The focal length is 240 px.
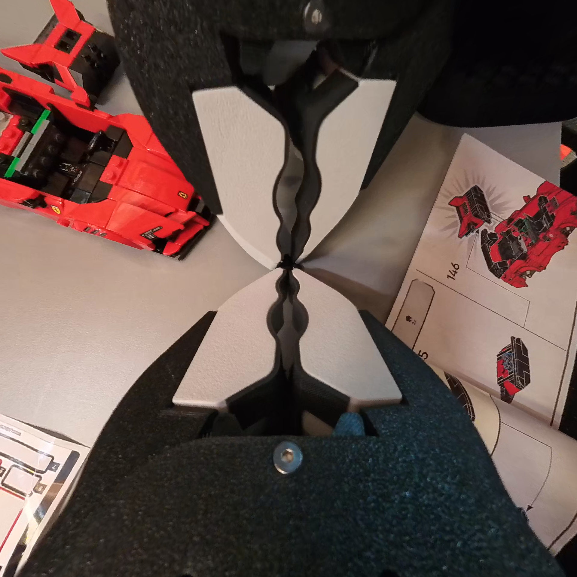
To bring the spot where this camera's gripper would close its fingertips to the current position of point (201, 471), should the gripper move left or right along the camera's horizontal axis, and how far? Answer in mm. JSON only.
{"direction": "left", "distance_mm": 17}

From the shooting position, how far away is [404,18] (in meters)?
0.064

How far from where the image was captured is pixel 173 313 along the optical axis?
141mm

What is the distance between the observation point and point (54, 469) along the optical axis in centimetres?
12.1

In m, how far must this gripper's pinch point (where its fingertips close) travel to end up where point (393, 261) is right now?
0.073

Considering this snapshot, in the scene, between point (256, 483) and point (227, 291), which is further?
point (227, 291)

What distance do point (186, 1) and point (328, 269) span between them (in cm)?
12.5

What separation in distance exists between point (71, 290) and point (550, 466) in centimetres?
27.4

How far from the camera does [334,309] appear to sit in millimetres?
96

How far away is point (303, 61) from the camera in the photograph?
0.084 metres

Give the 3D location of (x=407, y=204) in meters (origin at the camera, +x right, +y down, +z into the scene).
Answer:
(0.084, -0.059, 0.171)

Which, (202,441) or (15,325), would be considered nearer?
(202,441)

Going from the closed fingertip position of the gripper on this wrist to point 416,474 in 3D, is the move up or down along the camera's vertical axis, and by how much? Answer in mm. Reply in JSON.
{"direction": "down", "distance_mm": 45}

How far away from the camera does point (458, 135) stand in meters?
0.186

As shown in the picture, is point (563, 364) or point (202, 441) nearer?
point (202, 441)

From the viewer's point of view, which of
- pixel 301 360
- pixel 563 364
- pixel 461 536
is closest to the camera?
pixel 461 536

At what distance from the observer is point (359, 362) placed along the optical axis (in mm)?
75

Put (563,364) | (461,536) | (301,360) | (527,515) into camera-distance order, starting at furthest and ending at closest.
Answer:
(563,364), (527,515), (301,360), (461,536)

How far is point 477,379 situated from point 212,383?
0.165 metres

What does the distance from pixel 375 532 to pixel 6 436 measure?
179 millimetres

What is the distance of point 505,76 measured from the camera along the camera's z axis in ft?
0.574

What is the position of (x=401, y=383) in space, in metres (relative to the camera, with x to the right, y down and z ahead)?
(0.032, 0.027, 0.068)

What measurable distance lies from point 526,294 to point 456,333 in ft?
0.206

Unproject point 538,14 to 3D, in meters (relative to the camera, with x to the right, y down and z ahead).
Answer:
(0.193, -0.211, 0.186)

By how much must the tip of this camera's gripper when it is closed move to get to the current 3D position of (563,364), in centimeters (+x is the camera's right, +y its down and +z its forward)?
(18.2, 5.9, 1.5)

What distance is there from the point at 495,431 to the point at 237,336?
14.3cm

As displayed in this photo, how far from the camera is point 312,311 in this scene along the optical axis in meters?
0.095
